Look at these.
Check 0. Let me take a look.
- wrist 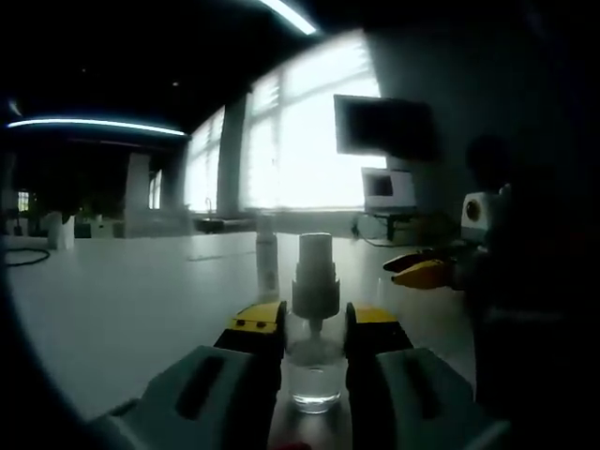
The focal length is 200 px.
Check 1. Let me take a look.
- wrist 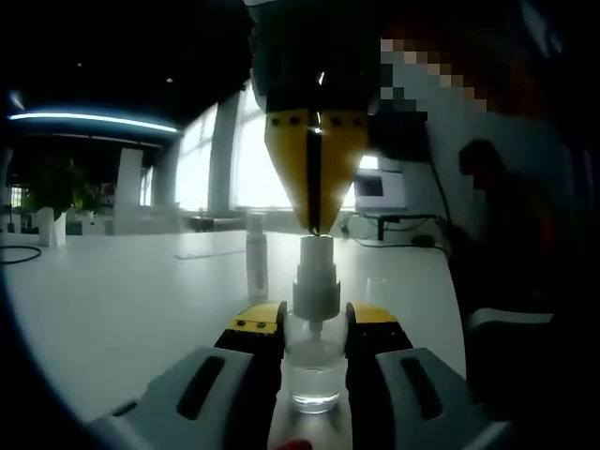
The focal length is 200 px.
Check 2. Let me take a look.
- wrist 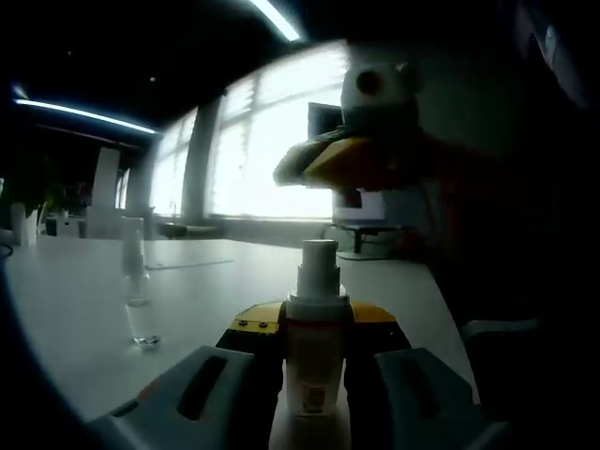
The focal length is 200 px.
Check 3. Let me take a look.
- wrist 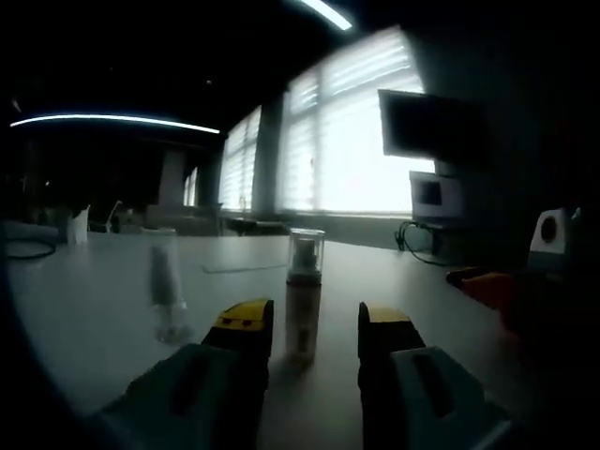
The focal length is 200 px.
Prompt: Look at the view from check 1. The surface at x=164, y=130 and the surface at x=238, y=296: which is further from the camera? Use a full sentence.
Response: Between the surface at x=164, y=130 and the surface at x=238, y=296, the one lying at greater depth is the surface at x=164, y=130.

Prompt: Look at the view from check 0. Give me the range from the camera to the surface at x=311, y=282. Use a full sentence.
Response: As far as I can tell, the surface at x=311, y=282 is 9.7 cm from the camera.

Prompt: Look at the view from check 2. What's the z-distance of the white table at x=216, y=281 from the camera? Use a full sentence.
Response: From where the picture was taken, the white table at x=216, y=281 is about 35.0 cm away.

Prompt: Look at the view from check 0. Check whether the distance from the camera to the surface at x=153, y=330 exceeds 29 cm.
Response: Nope.

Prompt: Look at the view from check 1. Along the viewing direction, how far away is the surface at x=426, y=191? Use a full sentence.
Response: The estimated depth of the surface at x=426, y=191 from the camera is 101.0 cm.

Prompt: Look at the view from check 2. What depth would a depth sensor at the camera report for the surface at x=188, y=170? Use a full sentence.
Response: The range from the camera to the surface at x=188, y=170 is 237.1 cm.

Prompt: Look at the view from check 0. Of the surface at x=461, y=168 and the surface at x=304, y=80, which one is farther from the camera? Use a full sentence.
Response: Of the surface at x=304, y=80 and the surface at x=461, y=168, the one farther from the camera is the surface at x=304, y=80.

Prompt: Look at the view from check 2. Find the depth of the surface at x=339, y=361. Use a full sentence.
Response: The surface at x=339, y=361 has a depth from the camera of 7.6 cm.

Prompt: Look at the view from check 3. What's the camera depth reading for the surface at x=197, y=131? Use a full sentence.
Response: The distance between the lens and the surface at x=197, y=131 is 316.6 cm.

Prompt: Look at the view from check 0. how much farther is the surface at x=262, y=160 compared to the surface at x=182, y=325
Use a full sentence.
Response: The extra depth of the surface at x=262, y=160 over the surface at x=182, y=325 is 200.7 cm.

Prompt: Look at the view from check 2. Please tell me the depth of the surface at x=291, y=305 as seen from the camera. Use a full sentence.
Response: Seen from the camera, the surface at x=291, y=305 lies at a depth of 8.4 cm.

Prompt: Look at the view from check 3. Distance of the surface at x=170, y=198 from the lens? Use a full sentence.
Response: Seen from the camera, the surface at x=170, y=198 lies at a depth of 393.4 cm.

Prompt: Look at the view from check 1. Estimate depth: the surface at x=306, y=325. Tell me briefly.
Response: The camera depth at the surface at x=306, y=325 is 8.3 cm.

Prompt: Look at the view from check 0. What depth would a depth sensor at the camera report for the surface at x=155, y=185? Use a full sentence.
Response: The surface at x=155, y=185 has a depth from the camera of 421.5 cm.

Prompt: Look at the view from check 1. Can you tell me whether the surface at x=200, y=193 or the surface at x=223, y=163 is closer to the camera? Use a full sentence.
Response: Looking at the surface at x=200, y=193 and the surface at x=223, y=163, the camera sits closer to the surface at x=223, y=163.

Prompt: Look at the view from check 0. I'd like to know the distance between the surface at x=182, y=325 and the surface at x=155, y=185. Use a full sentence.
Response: distance from the surface at x=182, y=325 to the surface at x=155, y=185 is roughly 575.0 cm

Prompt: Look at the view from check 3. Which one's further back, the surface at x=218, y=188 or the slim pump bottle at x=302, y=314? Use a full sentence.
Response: Of the surface at x=218, y=188 and the slim pump bottle at x=302, y=314, the camera is farther from the surface at x=218, y=188.

